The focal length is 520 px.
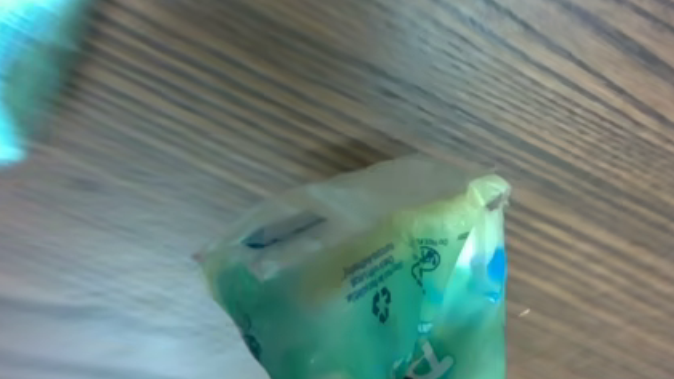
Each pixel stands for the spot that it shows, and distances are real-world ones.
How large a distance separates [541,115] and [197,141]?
90mm

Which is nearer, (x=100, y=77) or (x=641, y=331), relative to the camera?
(x=100, y=77)

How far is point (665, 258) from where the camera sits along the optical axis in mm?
147

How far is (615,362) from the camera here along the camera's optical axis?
6.14 inches

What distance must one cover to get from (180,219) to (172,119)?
0.088 feet

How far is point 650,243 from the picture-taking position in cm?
14.6

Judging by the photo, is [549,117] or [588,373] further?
[588,373]

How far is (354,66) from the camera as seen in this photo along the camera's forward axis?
0.13 meters

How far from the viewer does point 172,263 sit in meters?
0.14

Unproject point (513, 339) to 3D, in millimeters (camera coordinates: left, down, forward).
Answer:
(-54, 46, 153)

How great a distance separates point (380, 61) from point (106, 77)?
68 mm

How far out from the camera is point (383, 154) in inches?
5.42

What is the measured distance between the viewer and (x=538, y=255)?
0.479 ft

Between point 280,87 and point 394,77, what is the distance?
0.094 ft

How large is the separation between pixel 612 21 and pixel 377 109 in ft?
0.21

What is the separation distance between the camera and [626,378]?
0.517 feet

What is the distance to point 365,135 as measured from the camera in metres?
0.14

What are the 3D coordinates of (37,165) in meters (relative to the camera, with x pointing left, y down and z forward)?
(0.077, -0.006, 0.137)

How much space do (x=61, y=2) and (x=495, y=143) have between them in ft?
0.34

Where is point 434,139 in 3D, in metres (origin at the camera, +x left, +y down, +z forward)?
(-0.026, -0.013, 0.137)
